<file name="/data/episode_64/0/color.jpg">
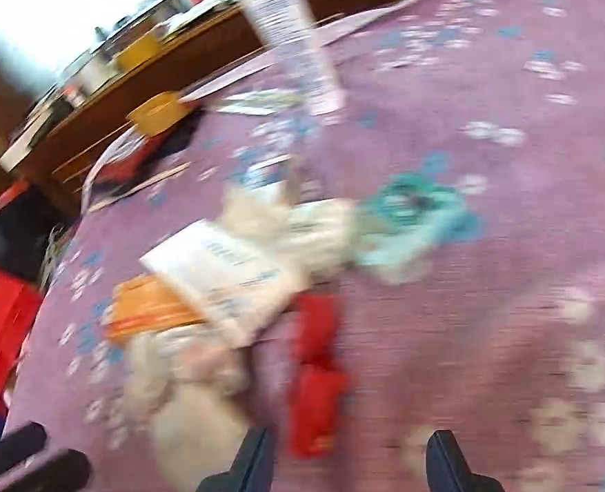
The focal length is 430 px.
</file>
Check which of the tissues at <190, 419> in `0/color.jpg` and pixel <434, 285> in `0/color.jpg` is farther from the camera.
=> Pixel <434, 285> in `0/color.jpg` sits farther back.
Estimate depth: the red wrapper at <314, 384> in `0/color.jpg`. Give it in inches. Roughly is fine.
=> Roughly 8 inches.
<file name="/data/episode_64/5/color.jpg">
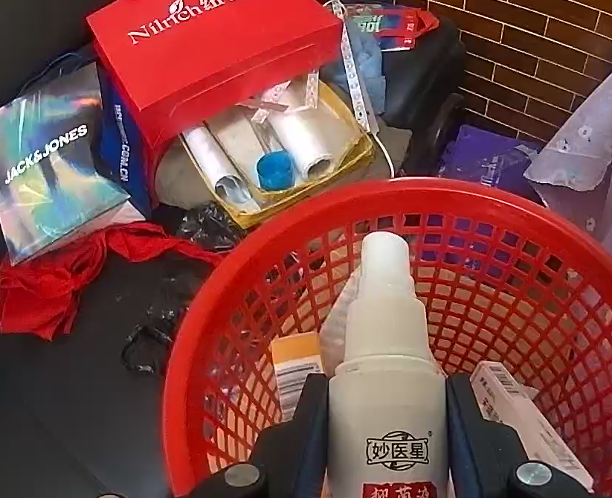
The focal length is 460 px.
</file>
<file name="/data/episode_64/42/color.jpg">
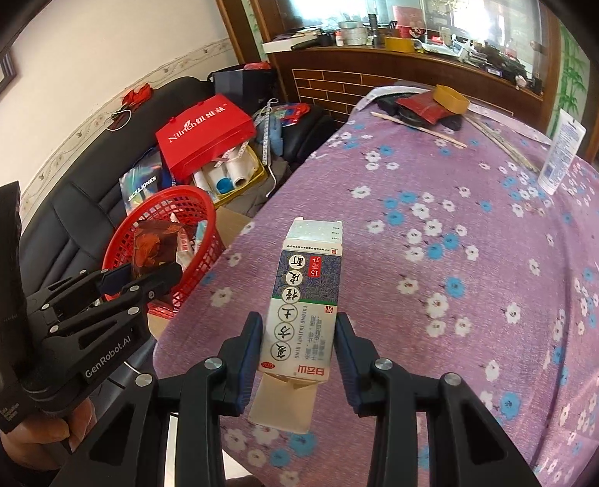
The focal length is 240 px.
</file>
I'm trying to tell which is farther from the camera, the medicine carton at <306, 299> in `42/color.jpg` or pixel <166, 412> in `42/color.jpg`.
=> The medicine carton at <306, 299> in `42/color.jpg` is farther.
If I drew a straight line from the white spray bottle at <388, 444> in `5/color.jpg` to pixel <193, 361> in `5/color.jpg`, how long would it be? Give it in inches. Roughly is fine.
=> I get 4 inches.
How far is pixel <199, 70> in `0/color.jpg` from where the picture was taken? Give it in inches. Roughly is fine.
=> The depth is 35 inches.
